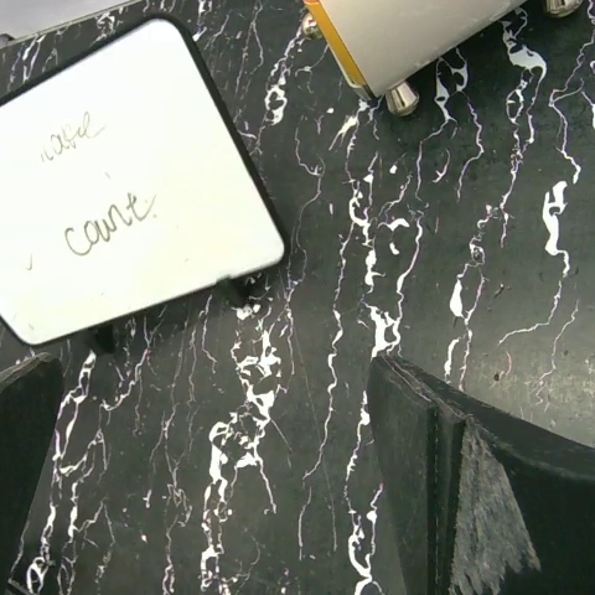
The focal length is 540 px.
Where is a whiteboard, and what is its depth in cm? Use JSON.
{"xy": [89, 186], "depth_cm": 42.9}
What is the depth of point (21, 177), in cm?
43.7
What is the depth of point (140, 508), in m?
0.50
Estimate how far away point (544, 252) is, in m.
0.36
